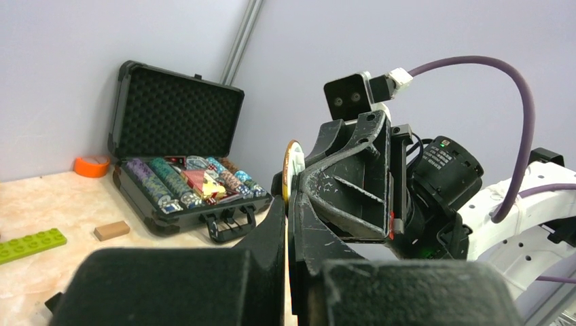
point [189, 162] depth value ... 29.3 in
how much farther point [400, 208] is than point [89, 265] ... 7.0 in
z offset point [241, 165] from point [359, 248] ... 33.1 in
further back: point [123, 125] or point [409, 222] ... point [123, 125]
